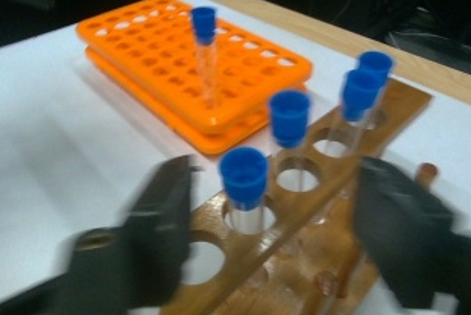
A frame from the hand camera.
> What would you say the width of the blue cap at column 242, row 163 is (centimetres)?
approximately 1.4 cm
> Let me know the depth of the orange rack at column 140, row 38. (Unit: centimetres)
approximately 34.0 cm
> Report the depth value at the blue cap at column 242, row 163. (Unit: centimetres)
approximately 11.0 cm
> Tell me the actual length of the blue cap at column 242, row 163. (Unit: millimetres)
approximately 21 mm
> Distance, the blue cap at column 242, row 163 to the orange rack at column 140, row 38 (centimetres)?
approximately 28.3 cm
